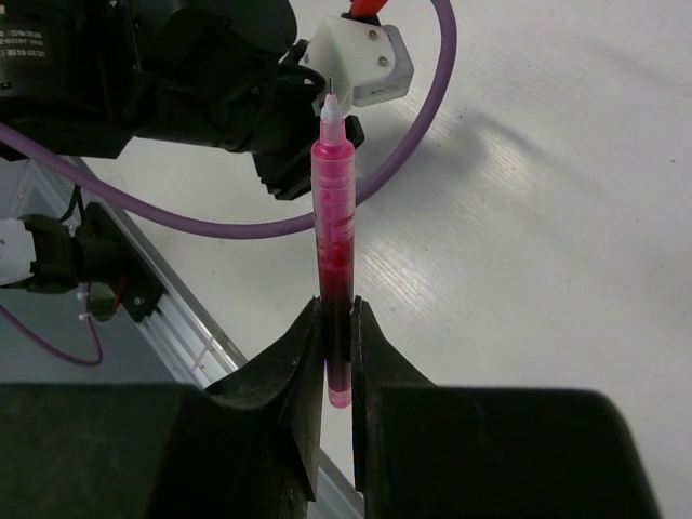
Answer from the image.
Q: If I'm looking through this camera, how far away is the surface at 596,245? I need it in centimeters. Tell me briefly.
A: That's 33.6 cm.
Q: Is distance camera to the surface at 666,273 smaller than 61 cm? (yes/no)
A: yes
Q: How far does the surface at 666,273 sit from the surface at 665,135? I need it in centimeters. Tell me briefly.
A: My estimate is 10.3 cm.
Q: Please compare the surface at 526,344 and the surface at 47,442 and say which is nearer to the camera. Tell me briefly.
A: Going with the surface at 47,442.
Q: Can you measure the surface at 526,344 to the surface at 47,442? I need it in centimeters. Tell me briefly.
A: They're about 37.4 cm apart.
Q: Please estimate how far the surface at 596,245 lies from the surface at 223,146. I need it in centimeters. Tell me briefly.
A: 29.4 cm
